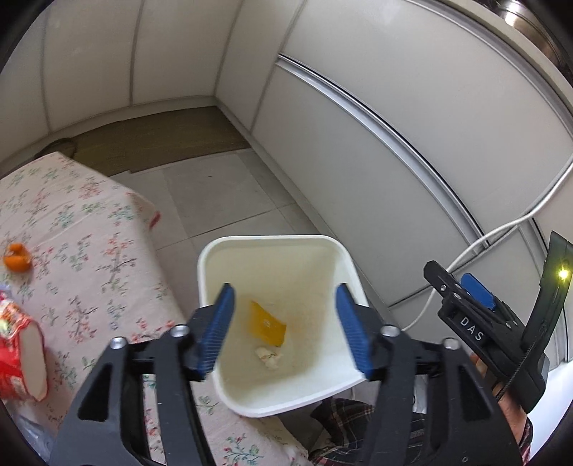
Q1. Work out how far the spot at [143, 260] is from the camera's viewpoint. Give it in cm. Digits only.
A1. 23.0

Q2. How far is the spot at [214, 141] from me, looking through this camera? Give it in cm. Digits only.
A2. 79.6

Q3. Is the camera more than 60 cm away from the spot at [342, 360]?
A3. No

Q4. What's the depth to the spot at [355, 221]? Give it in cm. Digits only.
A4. 53.2

